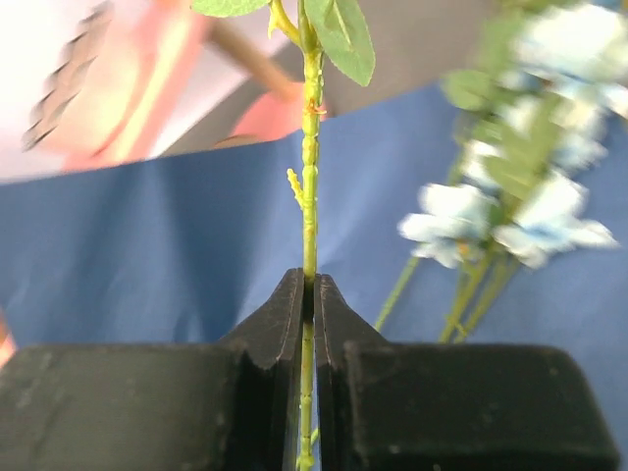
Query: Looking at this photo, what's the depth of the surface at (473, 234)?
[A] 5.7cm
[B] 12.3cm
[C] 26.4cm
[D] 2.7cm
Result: C
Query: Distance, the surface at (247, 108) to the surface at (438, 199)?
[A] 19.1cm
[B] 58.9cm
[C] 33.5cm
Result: C
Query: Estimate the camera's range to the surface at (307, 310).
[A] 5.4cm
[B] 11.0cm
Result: B
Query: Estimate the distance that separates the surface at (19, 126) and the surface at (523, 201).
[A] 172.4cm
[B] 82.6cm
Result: B
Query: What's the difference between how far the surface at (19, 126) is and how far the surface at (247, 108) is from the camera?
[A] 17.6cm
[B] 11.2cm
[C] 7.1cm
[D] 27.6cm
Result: A
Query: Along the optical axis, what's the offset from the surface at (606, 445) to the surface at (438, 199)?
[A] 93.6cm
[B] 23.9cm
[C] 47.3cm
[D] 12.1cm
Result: B
